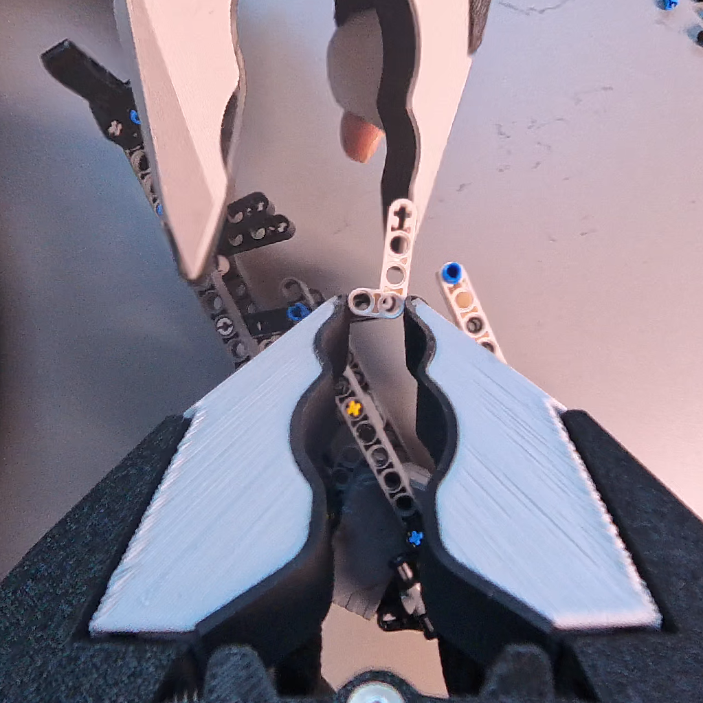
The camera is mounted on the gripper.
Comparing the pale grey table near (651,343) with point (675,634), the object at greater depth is the pale grey table near (651,343).
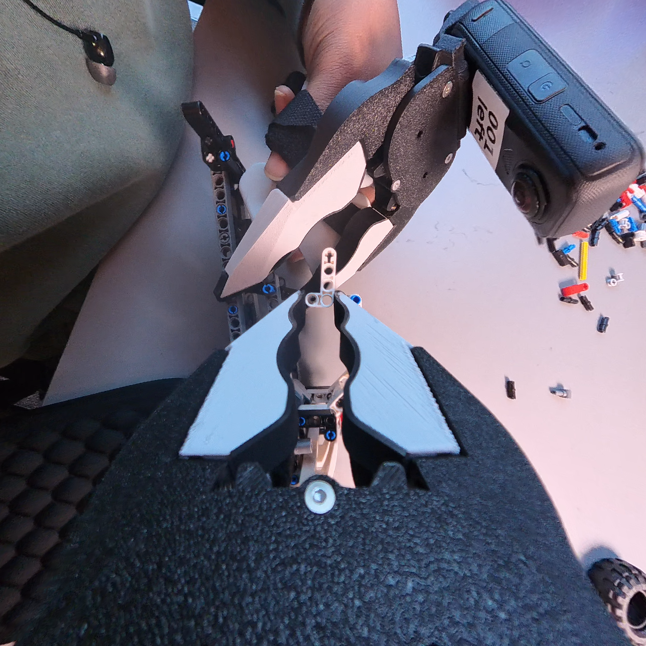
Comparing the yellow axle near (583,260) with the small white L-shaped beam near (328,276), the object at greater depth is the yellow axle.
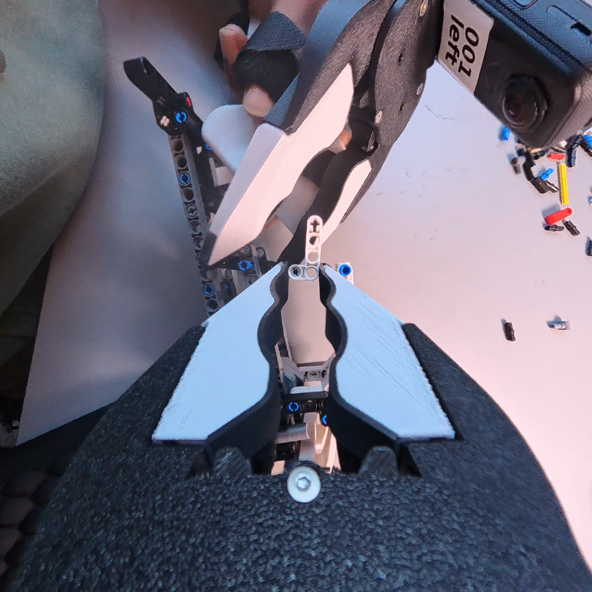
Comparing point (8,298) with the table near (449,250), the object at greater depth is the table near (449,250).
